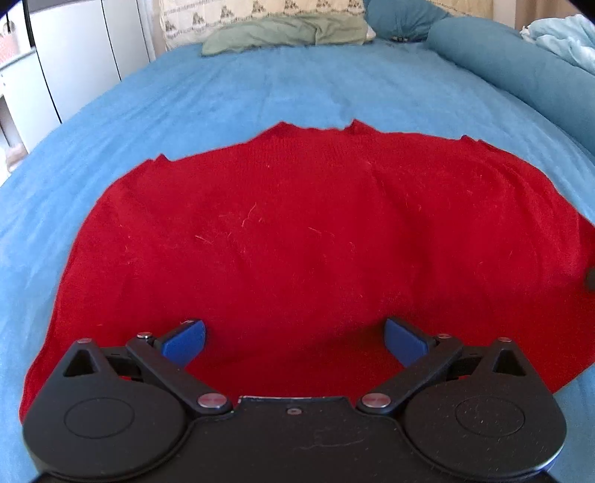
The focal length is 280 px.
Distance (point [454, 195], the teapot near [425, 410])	No teapot visible
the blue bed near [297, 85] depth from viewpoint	382 millimetres
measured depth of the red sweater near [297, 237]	150 millimetres
